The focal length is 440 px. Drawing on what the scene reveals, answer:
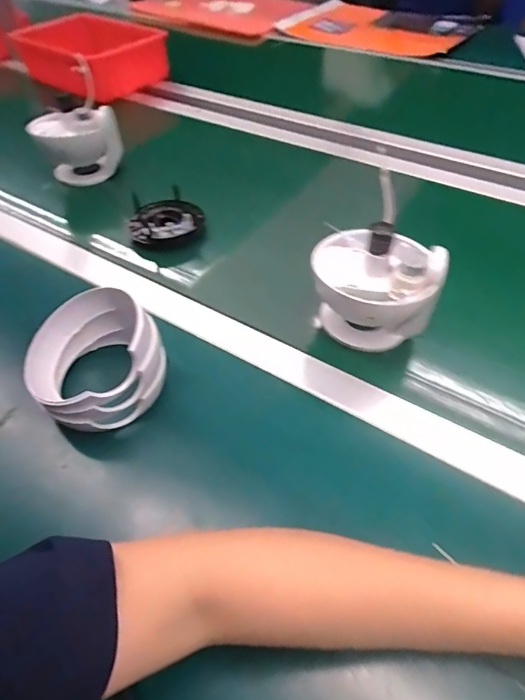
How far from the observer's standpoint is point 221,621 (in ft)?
0.75

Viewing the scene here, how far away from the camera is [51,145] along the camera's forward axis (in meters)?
0.68

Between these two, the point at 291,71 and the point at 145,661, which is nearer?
the point at 145,661

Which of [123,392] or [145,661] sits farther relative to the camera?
[123,392]

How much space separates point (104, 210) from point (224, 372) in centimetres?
50.6

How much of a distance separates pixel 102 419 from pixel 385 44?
150.5cm

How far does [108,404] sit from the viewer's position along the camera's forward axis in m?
0.37

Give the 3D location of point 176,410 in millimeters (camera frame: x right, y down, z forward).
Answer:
(-81, 57, 414)

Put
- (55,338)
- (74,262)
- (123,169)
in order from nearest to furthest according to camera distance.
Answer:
(55,338) → (123,169) → (74,262)

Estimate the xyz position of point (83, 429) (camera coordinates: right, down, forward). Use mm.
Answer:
(-156, 69, 384)

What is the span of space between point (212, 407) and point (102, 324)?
139mm

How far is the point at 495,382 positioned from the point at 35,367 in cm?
77.4

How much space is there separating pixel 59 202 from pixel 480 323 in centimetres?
77.0

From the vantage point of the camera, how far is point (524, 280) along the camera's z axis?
2.467 ft

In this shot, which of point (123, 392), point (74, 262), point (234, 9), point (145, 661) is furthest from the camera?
point (234, 9)

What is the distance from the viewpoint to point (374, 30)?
1.31 m

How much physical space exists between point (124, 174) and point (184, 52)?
0.41 m

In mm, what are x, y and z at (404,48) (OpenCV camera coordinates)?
(460, -978, 1430)

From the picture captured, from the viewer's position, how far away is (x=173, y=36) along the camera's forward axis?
0.86 m

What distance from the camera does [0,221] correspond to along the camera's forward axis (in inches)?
29.36

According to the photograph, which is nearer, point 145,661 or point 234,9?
point 145,661

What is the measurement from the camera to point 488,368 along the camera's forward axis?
2.719 feet

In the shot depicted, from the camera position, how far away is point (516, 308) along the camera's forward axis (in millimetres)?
774
